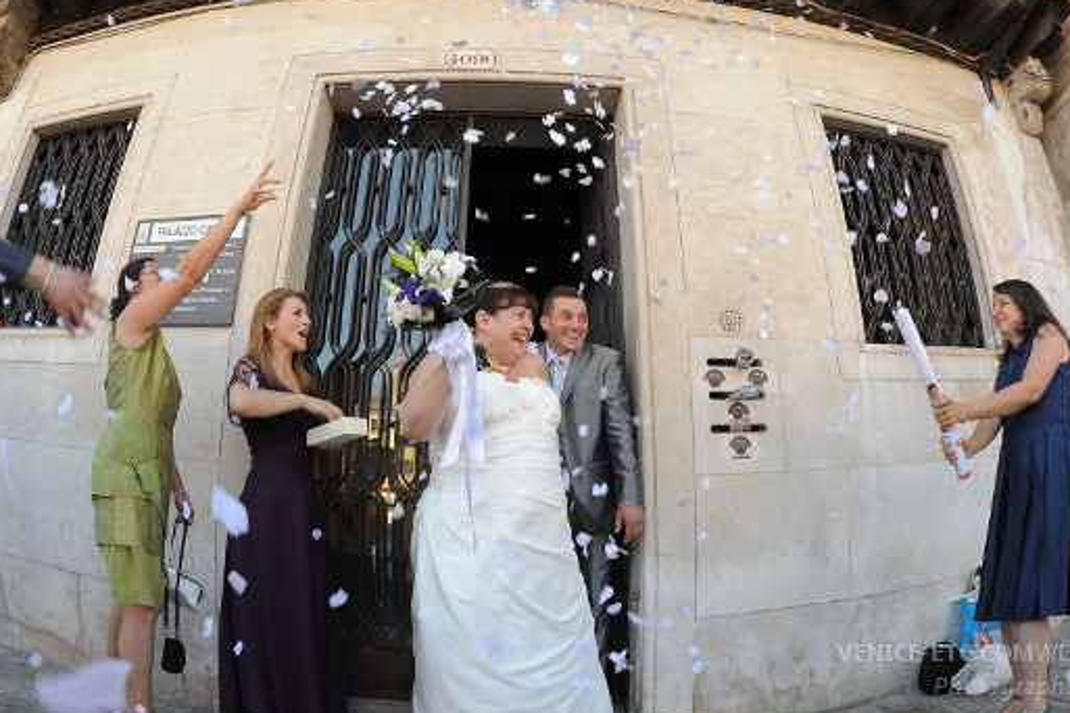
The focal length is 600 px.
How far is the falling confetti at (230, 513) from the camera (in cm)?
283.7
